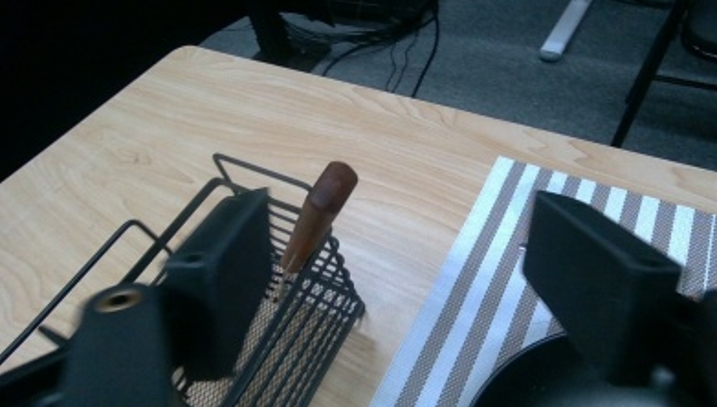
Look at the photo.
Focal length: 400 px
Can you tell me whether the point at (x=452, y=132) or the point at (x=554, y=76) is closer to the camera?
the point at (x=452, y=132)
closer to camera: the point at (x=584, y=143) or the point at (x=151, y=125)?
the point at (x=584, y=143)
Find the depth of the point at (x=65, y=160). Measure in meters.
0.470 meters
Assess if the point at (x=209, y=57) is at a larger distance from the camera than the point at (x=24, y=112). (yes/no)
no
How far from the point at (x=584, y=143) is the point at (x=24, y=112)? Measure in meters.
1.089 meters
